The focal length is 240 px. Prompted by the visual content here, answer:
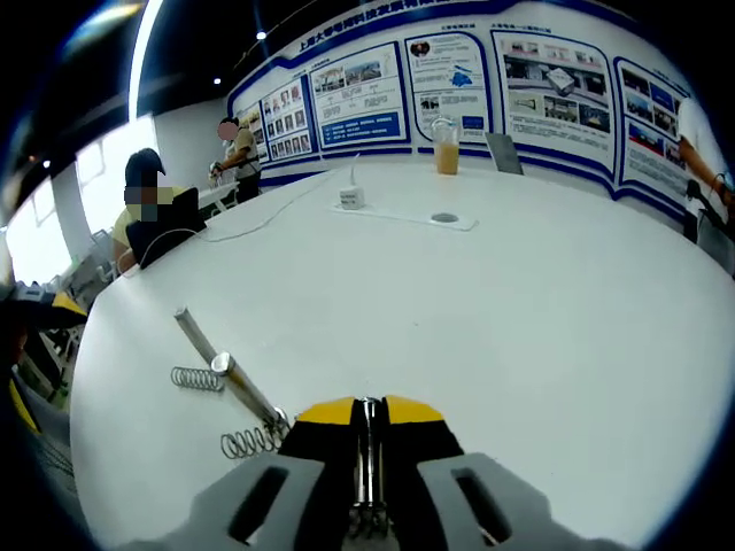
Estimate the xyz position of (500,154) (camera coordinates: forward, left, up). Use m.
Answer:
(0.798, -0.534, 0.539)

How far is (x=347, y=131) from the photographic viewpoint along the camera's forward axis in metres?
2.22

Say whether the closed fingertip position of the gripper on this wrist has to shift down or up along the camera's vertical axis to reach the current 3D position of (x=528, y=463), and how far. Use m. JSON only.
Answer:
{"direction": "down", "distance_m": 0.029}

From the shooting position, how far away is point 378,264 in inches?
9.85

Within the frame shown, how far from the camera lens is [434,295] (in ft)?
0.65

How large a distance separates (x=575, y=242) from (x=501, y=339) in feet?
0.80

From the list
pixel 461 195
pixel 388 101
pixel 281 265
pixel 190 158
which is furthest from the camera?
pixel 190 158

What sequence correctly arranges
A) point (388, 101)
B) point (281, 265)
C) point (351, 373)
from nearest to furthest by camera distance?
point (351, 373) < point (281, 265) < point (388, 101)

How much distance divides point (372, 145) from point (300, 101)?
48.45 inches

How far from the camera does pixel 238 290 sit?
0.24 m

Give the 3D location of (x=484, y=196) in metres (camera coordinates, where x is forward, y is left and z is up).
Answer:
(0.436, -0.230, 0.178)

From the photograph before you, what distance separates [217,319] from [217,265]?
147mm

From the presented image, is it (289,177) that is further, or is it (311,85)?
(289,177)

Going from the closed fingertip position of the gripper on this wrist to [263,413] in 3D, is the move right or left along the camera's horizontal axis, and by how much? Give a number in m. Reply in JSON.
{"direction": "left", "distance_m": 0.061}

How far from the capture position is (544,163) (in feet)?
4.36

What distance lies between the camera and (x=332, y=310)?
197 mm

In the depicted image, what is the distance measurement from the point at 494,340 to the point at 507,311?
35 millimetres

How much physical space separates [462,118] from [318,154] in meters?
1.80

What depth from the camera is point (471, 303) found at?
0.602 feet

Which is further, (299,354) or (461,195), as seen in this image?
(461,195)

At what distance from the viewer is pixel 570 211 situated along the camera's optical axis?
1.167 ft

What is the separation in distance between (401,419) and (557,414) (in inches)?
3.93

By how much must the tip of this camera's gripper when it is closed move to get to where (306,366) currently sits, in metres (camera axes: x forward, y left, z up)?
(0.026, 0.048, 0.006)

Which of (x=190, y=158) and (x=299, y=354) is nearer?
(x=299, y=354)

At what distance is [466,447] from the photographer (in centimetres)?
9.5

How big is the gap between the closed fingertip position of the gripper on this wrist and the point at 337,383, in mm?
29

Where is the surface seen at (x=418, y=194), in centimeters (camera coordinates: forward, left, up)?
(46.8, -9.6, 18.4)
